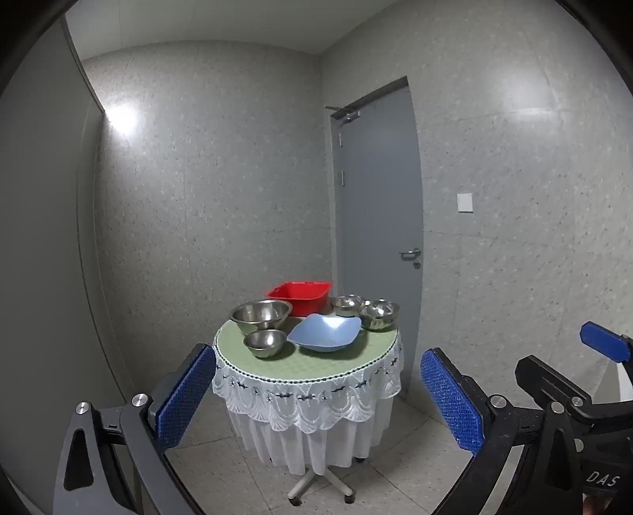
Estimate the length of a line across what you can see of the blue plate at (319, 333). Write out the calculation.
Physical span: about 17.0 cm
Edges: (292, 330), (356, 336)
Span in the image = sqrt((356 - 292)^2 + (336 - 330)^2) = 64 px
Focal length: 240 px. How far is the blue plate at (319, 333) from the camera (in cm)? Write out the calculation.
Distance from the camera = focal length * physical span / span in the image = 240 * 17.0 / 64 = 63.8 cm
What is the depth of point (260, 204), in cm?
165.9
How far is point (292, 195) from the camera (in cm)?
177.1
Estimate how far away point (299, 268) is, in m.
1.90
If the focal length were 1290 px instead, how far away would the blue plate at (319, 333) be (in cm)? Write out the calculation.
Distance from the camera = focal length * physical span / span in the image = 1290 * 17.0 / 64 = 342.7 cm
